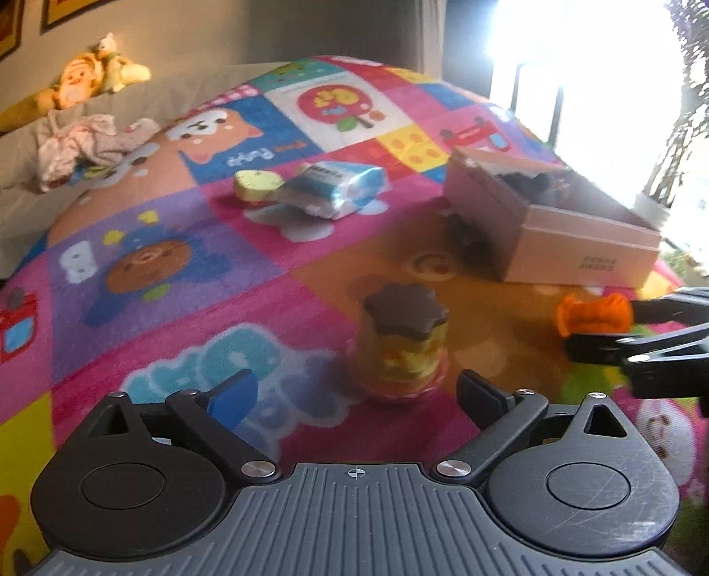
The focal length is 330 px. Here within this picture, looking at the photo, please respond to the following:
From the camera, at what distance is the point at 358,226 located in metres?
0.321

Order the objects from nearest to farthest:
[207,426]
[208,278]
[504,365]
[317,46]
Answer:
[207,426]
[504,365]
[208,278]
[317,46]

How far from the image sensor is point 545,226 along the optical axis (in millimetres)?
222

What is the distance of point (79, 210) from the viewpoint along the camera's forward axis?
0.903 feet

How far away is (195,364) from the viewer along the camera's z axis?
17.0 cm

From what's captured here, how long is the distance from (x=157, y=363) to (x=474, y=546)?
0.607 ft

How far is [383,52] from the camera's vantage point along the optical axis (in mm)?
1034

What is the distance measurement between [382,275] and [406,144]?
1.135ft

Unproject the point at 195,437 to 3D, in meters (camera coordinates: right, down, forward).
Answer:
(-0.041, 0.036, 0.071)

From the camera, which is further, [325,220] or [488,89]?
[488,89]

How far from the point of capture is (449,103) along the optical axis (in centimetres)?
57.3

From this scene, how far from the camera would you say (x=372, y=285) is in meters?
0.241

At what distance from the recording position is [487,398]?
113 mm

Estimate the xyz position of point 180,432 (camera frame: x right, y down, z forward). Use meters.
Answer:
(-0.049, 0.039, 0.077)

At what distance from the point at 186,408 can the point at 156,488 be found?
0.133 feet

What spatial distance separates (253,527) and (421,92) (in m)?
0.706

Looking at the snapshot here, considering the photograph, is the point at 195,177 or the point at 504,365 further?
the point at 195,177
